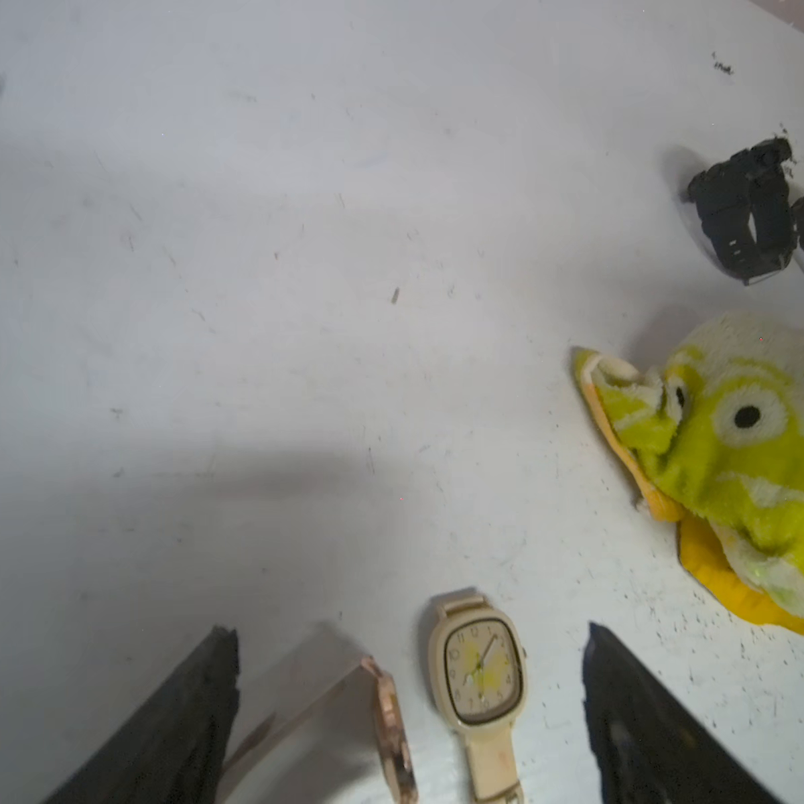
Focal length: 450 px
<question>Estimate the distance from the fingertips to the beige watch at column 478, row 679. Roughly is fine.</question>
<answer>3 inches</answer>
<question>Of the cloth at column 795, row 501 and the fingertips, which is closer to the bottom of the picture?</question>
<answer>The fingertips</answer>
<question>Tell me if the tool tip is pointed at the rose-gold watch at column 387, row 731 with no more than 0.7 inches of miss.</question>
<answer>No</answer>
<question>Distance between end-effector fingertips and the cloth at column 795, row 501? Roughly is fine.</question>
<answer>6 inches</answer>
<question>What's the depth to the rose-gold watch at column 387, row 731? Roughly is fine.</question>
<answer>5 inches</answer>
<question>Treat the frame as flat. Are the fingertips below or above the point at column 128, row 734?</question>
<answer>Above</answer>
